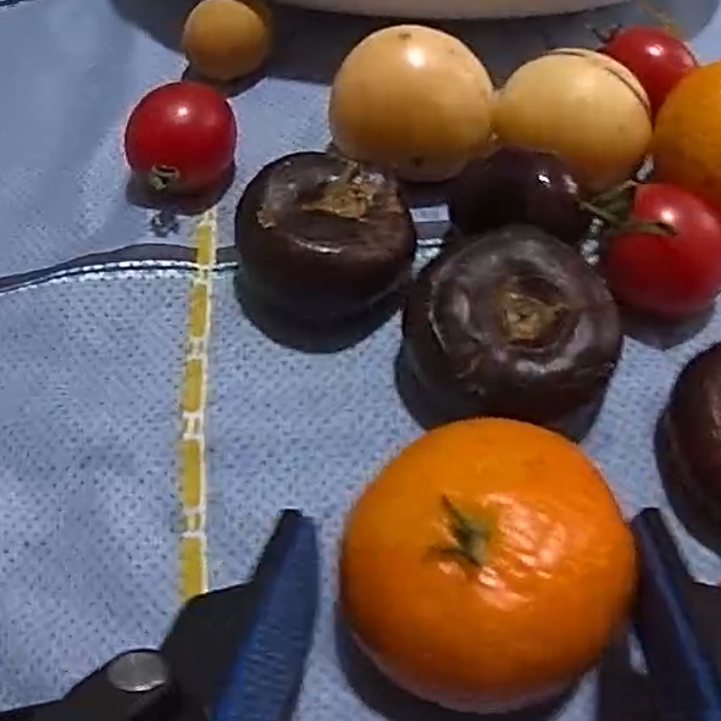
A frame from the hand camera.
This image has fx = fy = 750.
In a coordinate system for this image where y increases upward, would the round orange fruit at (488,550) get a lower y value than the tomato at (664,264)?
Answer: yes
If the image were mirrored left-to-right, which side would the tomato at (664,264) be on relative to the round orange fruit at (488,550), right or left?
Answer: left
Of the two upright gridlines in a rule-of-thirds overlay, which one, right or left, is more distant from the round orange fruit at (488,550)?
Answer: left
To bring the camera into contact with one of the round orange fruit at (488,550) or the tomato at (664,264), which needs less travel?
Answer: the round orange fruit
